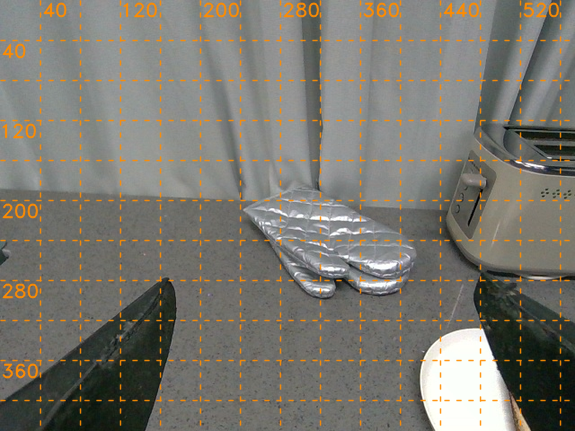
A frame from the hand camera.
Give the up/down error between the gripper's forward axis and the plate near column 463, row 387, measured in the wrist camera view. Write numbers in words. Down: twenty-eight centimetres.
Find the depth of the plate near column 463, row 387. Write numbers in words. Thirty-eight centimetres.
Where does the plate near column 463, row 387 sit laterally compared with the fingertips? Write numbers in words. Right: eighteen centimetres.
